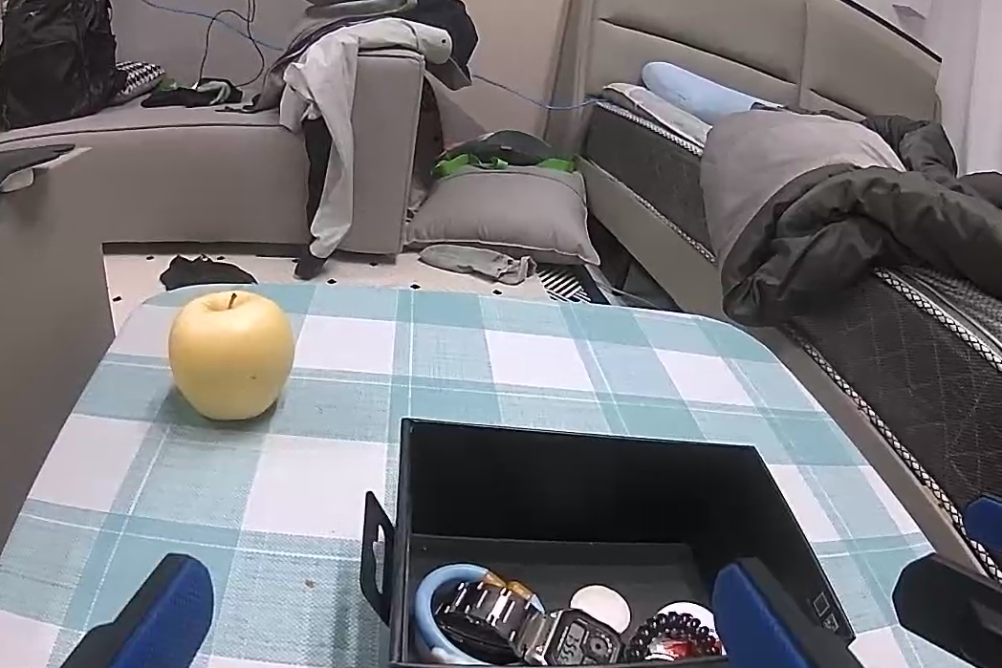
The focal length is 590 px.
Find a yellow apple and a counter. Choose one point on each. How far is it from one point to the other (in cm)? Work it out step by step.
Yellow apple: at (231, 356), depth ≈ 29.7 cm
Counter: at (556, 342), depth ≈ 47.2 cm
Gap across the image ≈ 20.2 cm
Depth gap = 47.2 - 29.7 = 17.5 cm
Distance = sqrt(gap across the image^2 + depth gap^2) = sqrt(20.2^2 + 17.5^2) = 26.7 cm
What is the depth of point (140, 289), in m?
1.166
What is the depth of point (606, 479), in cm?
27.0
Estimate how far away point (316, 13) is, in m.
1.155
